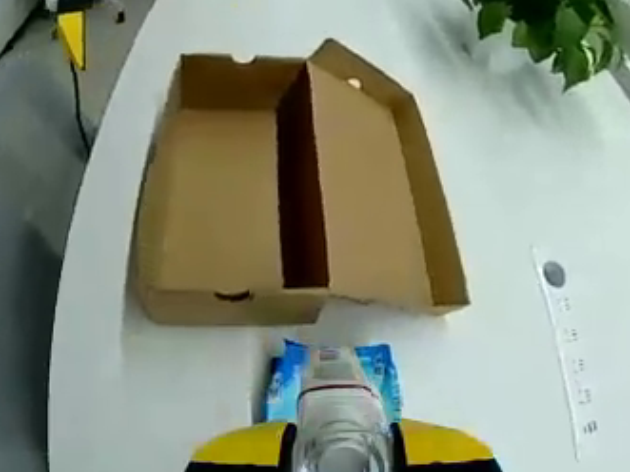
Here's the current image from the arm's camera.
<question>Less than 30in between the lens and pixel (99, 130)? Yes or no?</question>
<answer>yes</answer>
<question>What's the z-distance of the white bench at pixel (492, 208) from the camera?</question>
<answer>I'd estimate 50.3cm.</answer>
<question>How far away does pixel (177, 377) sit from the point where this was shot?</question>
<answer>It's about 33.8cm away.</answer>
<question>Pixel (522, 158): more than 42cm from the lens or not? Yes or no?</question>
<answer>yes</answer>
